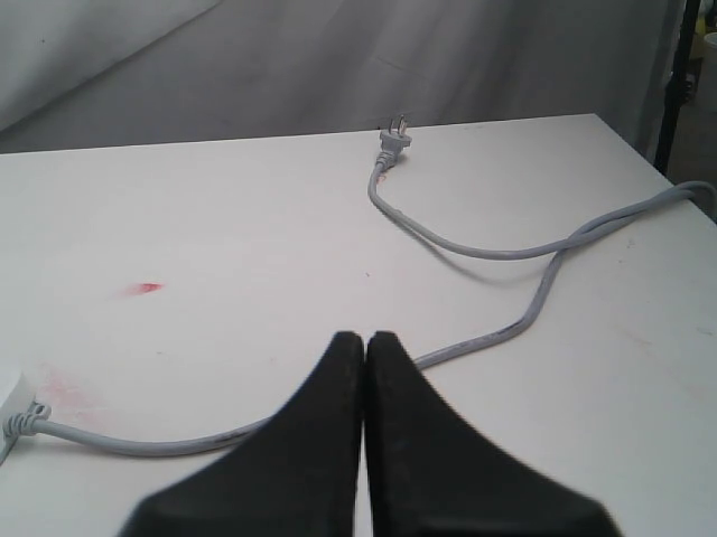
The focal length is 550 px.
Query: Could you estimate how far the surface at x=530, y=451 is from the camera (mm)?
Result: 306 mm.
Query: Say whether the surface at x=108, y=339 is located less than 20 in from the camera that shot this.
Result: Yes.
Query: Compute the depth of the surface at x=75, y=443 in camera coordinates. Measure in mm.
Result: 322 mm.
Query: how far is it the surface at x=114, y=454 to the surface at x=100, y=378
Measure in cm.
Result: 6.6 cm.
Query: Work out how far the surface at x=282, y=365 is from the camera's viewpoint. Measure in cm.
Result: 36.5 cm.
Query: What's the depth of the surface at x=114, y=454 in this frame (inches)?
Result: 12.4 in.
